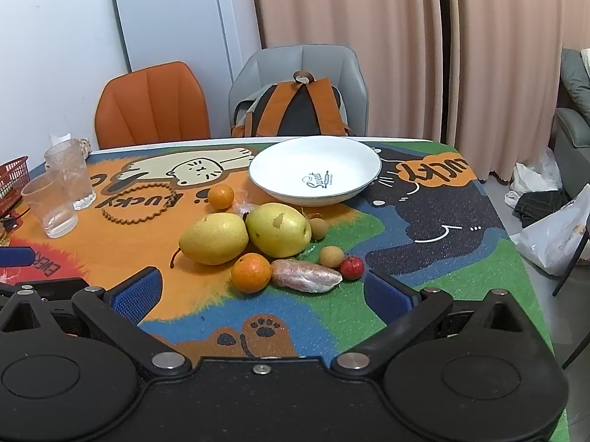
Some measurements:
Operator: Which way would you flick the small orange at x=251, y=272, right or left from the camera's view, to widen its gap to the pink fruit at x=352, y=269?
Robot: left
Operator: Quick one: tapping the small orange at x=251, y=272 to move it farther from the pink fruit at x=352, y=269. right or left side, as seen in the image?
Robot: right
